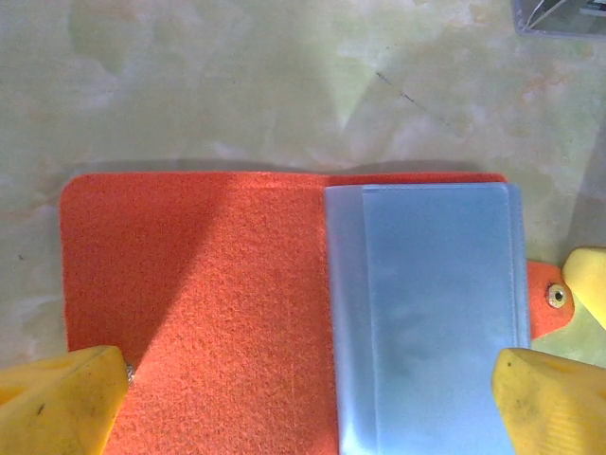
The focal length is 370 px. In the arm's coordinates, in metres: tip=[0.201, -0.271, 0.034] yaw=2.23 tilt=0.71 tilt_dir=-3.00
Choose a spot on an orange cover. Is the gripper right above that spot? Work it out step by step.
Orange cover: at (189, 303)
Where the gripper would land: (284, 331)
Error right in the image ≈ -0.027 m
Error up in the image ≈ 0.009 m
Image right, in the arm's axes = (cos(yaw), sin(yaw)) = (cos(2.23), sin(2.23)) = (-0.612, 0.790)
Image up, in the arm's axes = (-sin(yaw), cos(yaw)) = (-0.790, -0.612)
Move = error right · image right + error up · image up = -0.027 · (-0.612, 0.790) + 0.009 · (-0.790, -0.612) = (0.009, -0.027) m
New position = tip + move = (0.201, -0.271) + (0.009, -0.027) = (0.210, -0.298) m
Length of the move = √(0.009² + (-0.027)²) = 0.028 m
Lined up (within 0.02 m)? 0.028 ≥ 0.02, so no
